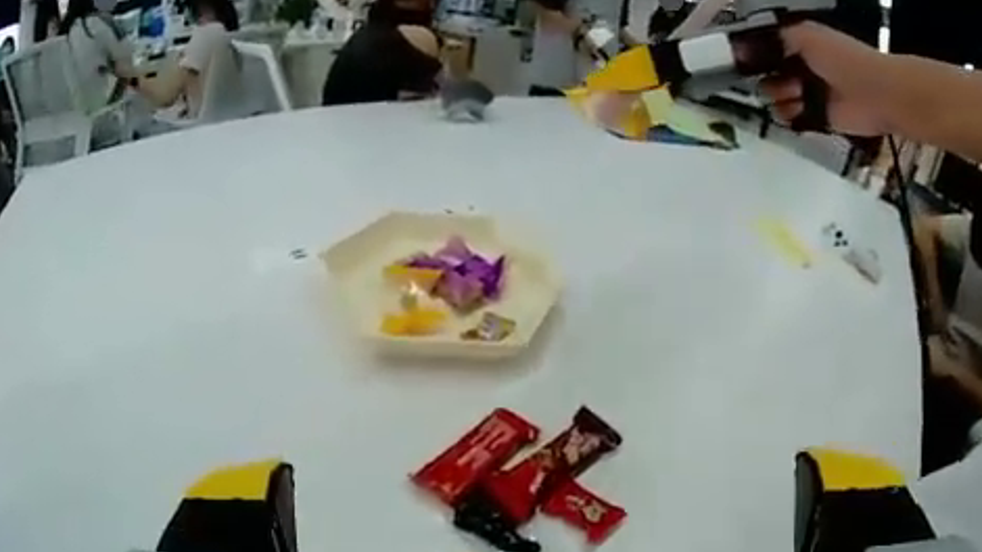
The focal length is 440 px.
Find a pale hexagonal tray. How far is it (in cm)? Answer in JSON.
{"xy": [354, 260], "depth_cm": 38.5}
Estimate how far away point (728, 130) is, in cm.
153.3
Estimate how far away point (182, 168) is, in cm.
51.6
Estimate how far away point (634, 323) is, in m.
0.408
